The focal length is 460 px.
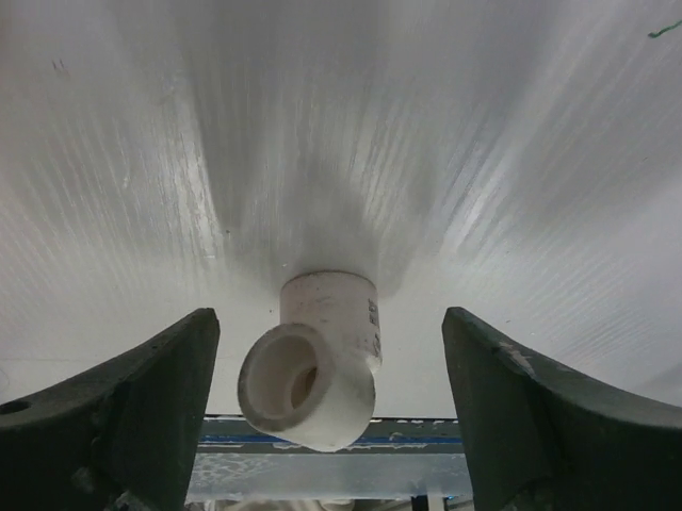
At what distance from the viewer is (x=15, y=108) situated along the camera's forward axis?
0.099 metres

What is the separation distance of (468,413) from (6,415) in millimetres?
102

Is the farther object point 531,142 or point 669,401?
point 669,401

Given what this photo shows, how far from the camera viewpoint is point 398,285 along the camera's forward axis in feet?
0.563

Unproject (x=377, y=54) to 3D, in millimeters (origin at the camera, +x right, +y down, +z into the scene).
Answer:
(7, -40, 91)

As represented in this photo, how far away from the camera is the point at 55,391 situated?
0.083 m

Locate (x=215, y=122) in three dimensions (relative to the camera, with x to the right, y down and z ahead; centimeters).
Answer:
(-2.8, -3.0, 10.4)

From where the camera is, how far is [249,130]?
10.7 cm

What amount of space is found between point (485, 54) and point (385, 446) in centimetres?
38.2

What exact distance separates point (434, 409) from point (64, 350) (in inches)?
9.17

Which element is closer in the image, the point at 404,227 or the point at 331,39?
the point at 331,39

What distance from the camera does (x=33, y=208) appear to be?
0.419 feet

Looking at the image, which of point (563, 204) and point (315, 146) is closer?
point (315, 146)

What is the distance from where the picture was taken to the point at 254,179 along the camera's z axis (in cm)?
12.1

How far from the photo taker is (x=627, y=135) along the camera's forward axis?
111 mm

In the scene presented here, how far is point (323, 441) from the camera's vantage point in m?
0.136

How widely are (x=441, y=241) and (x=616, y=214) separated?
0.170ft

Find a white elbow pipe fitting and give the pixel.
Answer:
[315,367]
